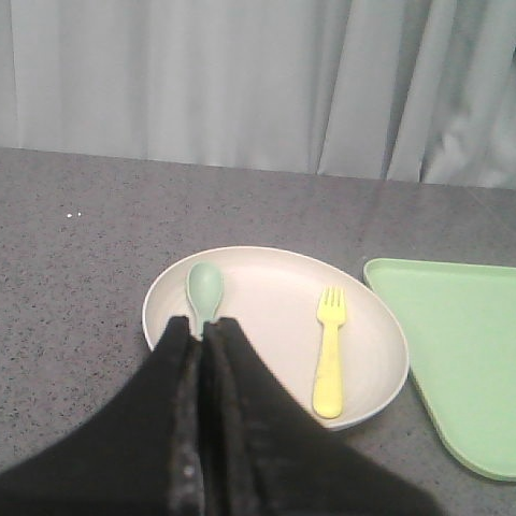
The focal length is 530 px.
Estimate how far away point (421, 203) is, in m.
0.75
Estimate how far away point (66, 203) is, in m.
0.64
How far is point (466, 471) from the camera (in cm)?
37.6
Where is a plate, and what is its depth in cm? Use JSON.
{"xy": [272, 285], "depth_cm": 53.0}
